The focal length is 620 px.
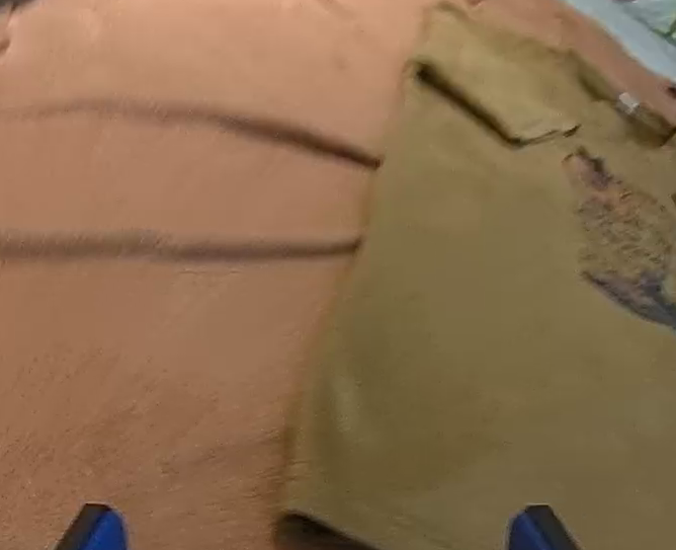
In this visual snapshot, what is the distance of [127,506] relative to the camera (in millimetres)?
155

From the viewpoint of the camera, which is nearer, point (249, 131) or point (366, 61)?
point (249, 131)

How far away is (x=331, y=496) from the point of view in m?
0.18

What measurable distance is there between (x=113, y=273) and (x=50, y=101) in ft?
0.34

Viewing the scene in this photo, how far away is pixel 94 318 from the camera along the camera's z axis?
0.623 ft

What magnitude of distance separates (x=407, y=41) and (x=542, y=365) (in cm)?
34.1

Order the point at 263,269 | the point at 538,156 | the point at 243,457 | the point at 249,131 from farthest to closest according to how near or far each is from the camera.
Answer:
the point at 538,156, the point at 249,131, the point at 263,269, the point at 243,457

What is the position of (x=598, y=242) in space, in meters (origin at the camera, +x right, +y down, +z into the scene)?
(0.184, -0.026, 0.413)

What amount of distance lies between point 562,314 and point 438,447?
0.14 metres

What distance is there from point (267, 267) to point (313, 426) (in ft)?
0.24

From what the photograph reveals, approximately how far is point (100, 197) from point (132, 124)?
2.17 inches

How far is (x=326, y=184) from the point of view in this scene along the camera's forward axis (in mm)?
303

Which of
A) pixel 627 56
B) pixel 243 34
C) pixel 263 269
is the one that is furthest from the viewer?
pixel 627 56

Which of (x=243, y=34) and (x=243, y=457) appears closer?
(x=243, y=457)

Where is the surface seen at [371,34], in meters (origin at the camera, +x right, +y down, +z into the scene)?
(0.029, -0.198, 0.487)

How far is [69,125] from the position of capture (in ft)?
0.81

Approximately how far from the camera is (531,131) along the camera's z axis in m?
0.49

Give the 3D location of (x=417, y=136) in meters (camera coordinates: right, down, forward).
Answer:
(0.050, -0.087, 0.380)

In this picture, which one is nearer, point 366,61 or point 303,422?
point 303,422

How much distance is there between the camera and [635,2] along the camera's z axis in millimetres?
1515

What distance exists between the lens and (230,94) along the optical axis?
1.050 ft

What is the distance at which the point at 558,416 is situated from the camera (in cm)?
26.0

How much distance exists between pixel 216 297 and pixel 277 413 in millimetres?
50
